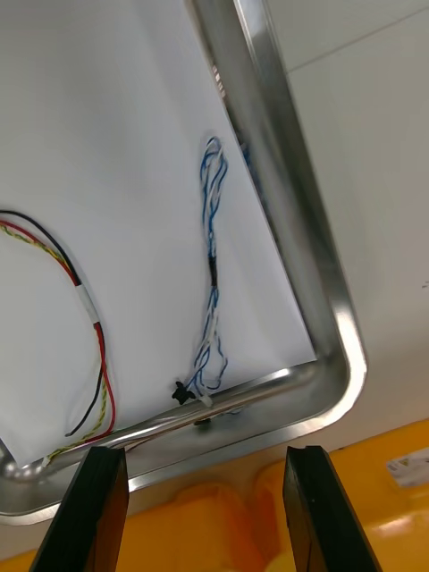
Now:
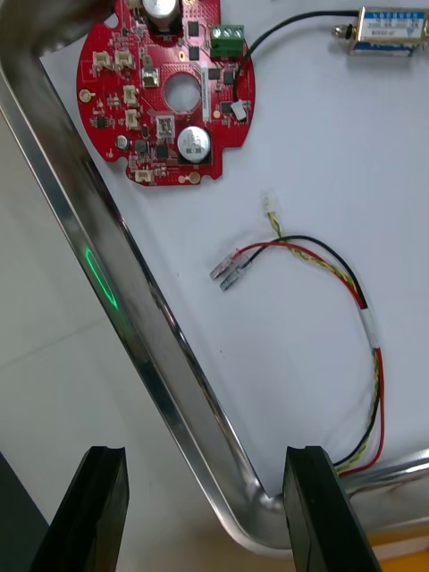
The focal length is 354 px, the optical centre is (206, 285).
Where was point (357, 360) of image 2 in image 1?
[82, 334]
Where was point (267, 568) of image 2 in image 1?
[37, 531]
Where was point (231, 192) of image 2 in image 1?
out of view
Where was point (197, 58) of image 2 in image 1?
out of view
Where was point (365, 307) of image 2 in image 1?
[78, 283]
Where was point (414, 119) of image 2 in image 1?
[100, 95]
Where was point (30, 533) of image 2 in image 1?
out of view
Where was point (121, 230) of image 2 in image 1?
out of view
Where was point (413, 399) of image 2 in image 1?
[138, 369]
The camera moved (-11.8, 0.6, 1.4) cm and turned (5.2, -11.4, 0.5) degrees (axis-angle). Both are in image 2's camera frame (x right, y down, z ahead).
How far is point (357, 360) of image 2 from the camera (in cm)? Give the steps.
Same point in image 1: (82, 334)
Lens distortion: small
Without the rotation = (82, 334) rotated by (-5.2, 11.4, -0.5) degrees = (156, 365)
Shift in x = 156 - 357 = -201 px
Pixels from centre = 156 - 206 = -50 px
Depth = (focal length * move right - pixels from centre * move ahead) / shift = (354 * (-11.8) - (-50) * 1.4) / (-201) = (-4177.2 - (-70)) / (-201) = -4107.2 / (-201) = 20.4 cm
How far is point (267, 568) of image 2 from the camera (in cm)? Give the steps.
Same point in image 1: (37, 531)
Lens distortion: too large to triangulate
Depth ~ 25.4 cm
